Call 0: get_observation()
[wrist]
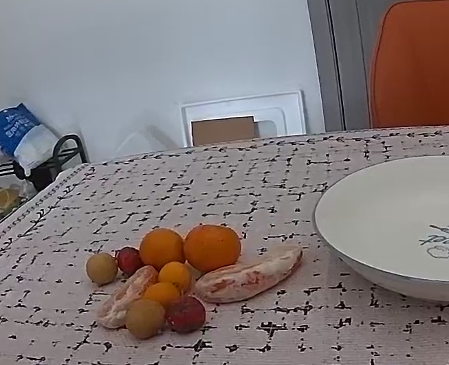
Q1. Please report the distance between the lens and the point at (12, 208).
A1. 6.3 ft

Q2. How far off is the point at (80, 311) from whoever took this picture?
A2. 1.2 ft

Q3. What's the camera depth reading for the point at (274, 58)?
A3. 6.0 ft

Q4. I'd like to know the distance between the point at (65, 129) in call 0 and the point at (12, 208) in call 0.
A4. 1.4 ft

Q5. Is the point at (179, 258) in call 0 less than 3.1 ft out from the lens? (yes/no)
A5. yes

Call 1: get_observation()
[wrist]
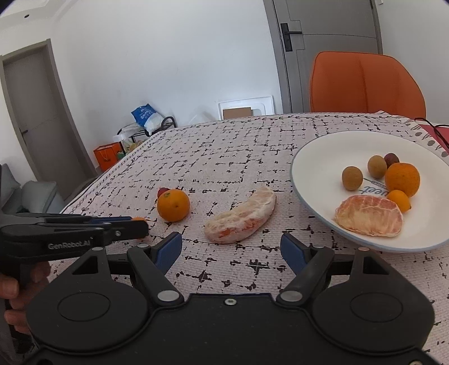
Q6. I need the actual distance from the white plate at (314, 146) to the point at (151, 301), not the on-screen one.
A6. 0.8 ft

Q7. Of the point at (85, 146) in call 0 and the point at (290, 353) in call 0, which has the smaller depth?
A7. the point at (290, 353) in call 0

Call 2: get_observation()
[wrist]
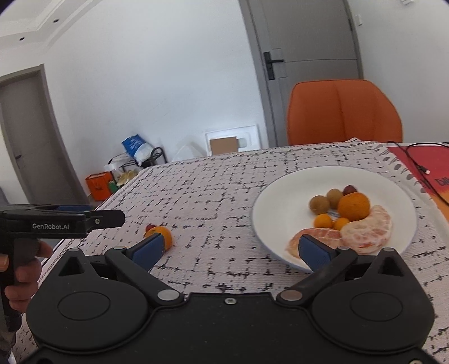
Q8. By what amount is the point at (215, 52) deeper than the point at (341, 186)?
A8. 3.8 ft

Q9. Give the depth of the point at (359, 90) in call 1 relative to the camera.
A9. 1.9 ft

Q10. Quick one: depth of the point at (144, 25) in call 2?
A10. 4.5 ft

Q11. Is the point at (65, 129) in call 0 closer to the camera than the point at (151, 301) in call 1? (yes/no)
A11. no

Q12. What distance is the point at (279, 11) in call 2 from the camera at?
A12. 3.9 ft

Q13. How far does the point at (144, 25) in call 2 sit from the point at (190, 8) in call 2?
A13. 1.5 ft

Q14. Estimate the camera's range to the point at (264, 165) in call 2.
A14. 1.4 ft

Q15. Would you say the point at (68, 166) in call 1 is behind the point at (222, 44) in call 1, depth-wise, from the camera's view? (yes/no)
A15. yes

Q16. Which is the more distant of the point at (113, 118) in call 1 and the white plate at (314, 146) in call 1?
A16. the point at (113, 118) in call 1

